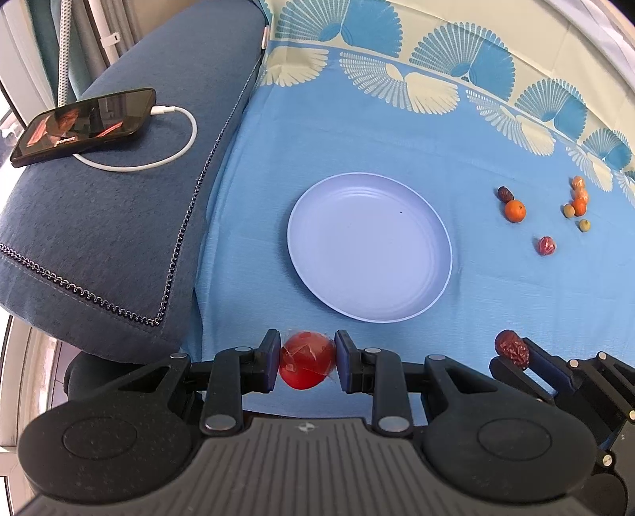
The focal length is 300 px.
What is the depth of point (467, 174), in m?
0.44
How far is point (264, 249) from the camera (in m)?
0.34
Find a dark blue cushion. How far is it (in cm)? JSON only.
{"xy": [99, 206], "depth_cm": 19.4}
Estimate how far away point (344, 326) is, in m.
0.31
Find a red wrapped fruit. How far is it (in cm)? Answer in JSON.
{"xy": [306, 360], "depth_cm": 13.9}
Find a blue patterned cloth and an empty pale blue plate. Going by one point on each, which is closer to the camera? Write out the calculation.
Blue patterned cloth: pixel (357, 131), depth ≈ 45.5 cm
Empty pale blue plate: pixel (439, 234), depth ≈ 35.6 cm
Compare the depths: 35.6 < 45.5
Closer to the camera: empty pale blue plate
